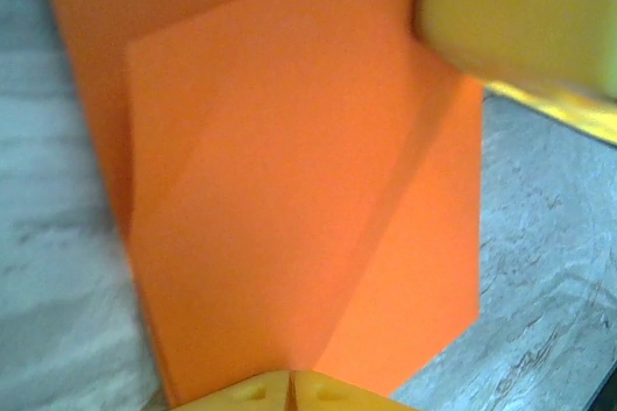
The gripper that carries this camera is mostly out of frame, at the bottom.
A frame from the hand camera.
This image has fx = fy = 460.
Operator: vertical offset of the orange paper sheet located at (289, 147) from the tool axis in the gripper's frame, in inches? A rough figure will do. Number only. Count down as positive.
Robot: -2
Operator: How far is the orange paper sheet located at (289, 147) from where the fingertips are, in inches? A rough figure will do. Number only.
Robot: 2
